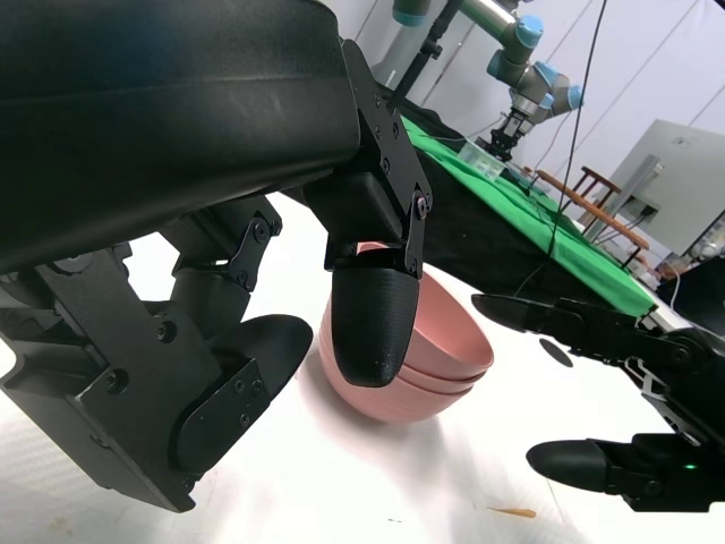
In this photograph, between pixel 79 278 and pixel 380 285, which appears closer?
pixel 79 278

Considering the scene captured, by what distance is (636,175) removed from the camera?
155.3cm

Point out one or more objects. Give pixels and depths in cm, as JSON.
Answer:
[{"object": "green-covered table", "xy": [510, 204], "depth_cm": 98.0}]

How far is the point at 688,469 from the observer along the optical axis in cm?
22.6

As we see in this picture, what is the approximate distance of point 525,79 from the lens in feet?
4.13

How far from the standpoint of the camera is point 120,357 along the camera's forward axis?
0.08 m

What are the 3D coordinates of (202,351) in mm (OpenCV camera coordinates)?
(-35, 17, 95)

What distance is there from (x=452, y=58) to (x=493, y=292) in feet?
4.17

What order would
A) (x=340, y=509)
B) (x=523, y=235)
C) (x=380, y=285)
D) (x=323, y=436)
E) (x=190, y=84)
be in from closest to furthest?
(x=190, y=84) < (x=380, y=285) < (x=340, y=509) < (x=323, y=436) < (x=523, y=235)

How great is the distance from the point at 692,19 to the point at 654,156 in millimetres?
880

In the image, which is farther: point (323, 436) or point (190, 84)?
point (323, 436)

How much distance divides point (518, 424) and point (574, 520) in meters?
0.09

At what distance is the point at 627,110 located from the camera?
204.4 centimetres

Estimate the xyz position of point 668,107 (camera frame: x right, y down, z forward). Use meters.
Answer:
(1.381, -0.759, 2.044)

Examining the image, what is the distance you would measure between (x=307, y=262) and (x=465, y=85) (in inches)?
68.56

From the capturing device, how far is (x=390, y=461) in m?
0.29

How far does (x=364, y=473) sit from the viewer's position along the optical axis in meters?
0.27

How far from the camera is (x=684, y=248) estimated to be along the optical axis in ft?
4.34
